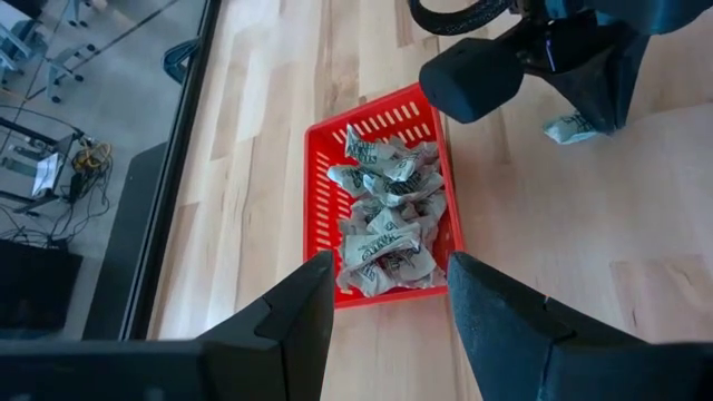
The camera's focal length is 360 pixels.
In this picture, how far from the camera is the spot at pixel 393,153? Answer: The depth of the spot at pixel 393,153 is 289 mm.
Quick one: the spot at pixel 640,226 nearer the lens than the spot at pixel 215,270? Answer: yes
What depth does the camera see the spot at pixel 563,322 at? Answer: The photo places the spot at pixel 563,322 at a depth of 64 mm.
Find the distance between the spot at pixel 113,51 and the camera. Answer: The camera is separated from the spot at pixel 113,51 by 3469 mm.
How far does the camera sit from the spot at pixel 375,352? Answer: The spot at pixel 375,352 appears at a camera distance of 267 mm.
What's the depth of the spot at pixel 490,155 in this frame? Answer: The camera is separated from the spot at pixel 490,155 by 276 mm.
